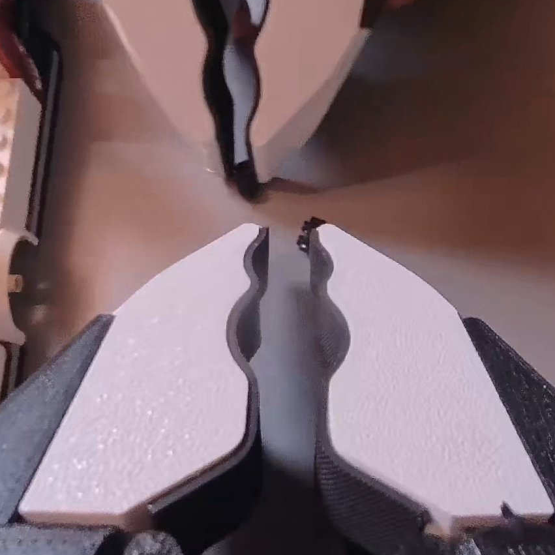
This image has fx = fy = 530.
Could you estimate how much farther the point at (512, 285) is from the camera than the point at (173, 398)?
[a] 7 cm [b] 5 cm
a
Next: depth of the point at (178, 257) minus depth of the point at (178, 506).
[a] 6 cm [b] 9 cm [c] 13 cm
b
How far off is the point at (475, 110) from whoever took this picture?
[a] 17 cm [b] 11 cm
a
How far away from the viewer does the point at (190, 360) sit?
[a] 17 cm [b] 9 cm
b
